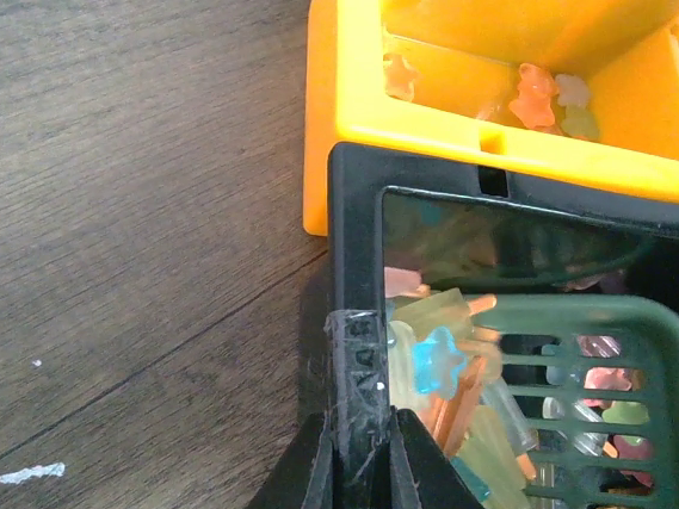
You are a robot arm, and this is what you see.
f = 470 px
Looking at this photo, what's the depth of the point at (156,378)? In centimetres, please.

14.1

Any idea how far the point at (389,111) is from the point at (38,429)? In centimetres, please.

12.5

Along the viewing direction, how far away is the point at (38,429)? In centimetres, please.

12.8

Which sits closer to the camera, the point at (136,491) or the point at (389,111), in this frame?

point at (389,111)

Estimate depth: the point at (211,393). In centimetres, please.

14.3

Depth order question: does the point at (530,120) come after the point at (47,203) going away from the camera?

Yep

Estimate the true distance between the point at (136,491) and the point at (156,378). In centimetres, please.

3.1

